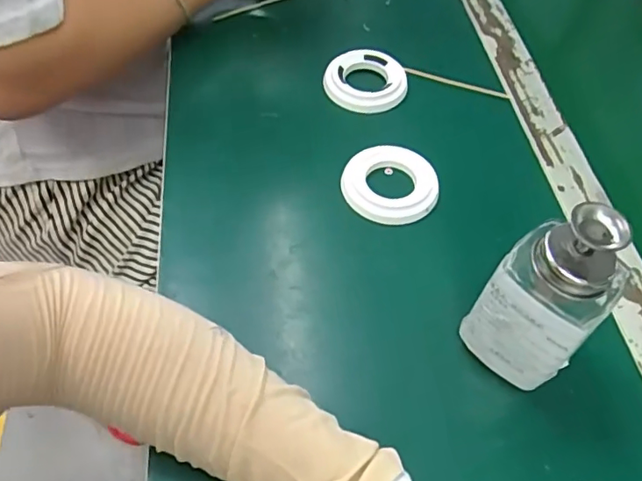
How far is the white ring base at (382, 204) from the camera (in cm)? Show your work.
Edges: (340, 184), (439, 184)
Real size ≈ 7.5 cm
Size in pixels = 439 - 340 = 99 px
Focal length ≈ 550 px
Distance from the camera = focal length * real size / size in pixels = 550 * 7.5 / 99 = 41.7 cm
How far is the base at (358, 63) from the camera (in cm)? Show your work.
Edges: (322, 81), (407, 81)
Real size ≈ 7.6 cm
Size in pixels = 407 - 322 = 85 px
Distance from the camera = focal length * real size / size in pixels = 550 * 7.6 / 85 = 49.2 cm
